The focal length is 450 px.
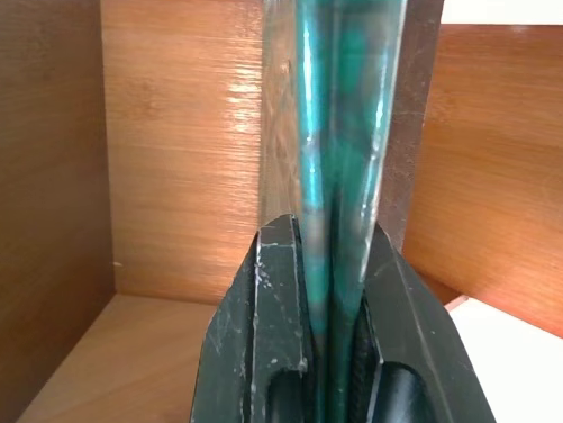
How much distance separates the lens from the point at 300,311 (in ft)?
0.210

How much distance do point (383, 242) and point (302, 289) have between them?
18 millimetres

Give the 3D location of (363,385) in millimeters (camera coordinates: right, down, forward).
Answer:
(12, 24, 63)

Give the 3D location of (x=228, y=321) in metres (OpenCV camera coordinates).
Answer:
(-0.008, 0.016, 0.064)

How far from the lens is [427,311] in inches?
2.56

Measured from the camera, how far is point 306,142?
62 millimetres

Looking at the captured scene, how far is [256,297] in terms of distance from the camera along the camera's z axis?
66 mm

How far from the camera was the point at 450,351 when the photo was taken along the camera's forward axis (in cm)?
6.0

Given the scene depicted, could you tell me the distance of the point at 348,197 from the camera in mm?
63

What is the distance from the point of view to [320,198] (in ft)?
0.208

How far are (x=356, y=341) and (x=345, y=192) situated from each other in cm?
2.2

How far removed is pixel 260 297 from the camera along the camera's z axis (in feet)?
0.217

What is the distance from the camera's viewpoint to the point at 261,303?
0.214 feet

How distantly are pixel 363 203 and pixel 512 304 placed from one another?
0.243 meters

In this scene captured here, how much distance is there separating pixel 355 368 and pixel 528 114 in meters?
0.215

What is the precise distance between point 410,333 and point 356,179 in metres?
0.022

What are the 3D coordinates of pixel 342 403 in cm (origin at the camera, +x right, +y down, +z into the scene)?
(0.9, 2.9, 6.8)
